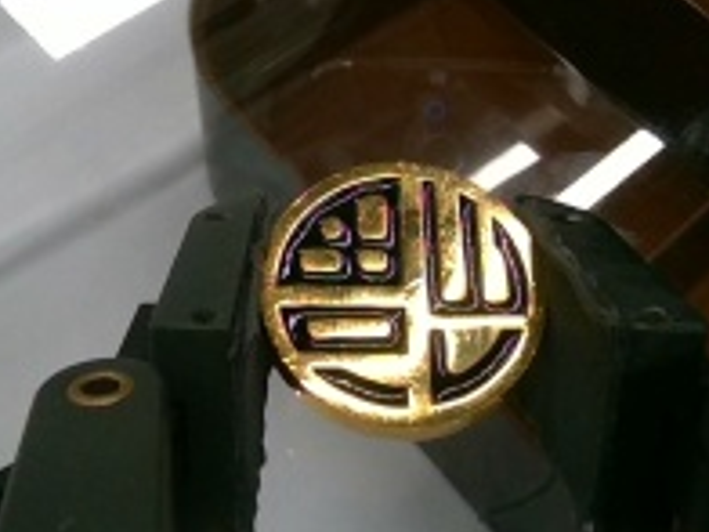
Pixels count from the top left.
From where this photo was taken, how far away is the spot at column 95, row 56 in cm?
25.6

Of the spot at column 146, row 99 and the spot at column 446, row 396, is the latter farther from the camera?
no

Please tell me the depth of the spot at column 425, row 197 as seen from the camera. [cm]
9.7

Can you tell how far the spot at column 233, row 486 is from the camera in cm?
7.9

At what distance from the camera does the spot at column 52, row 327 appear in cm?
21.7

distance from the spot at column 320, row 363 to the spot at column 446, row 396 in cm?
1.4

If I drew a straight line from the spot at column 52, row 327 to the spot at column 146, row 99, how long would it be in cm?
8.1

Estimate depth: the spot at column 320, row 363. [cm]
8.9

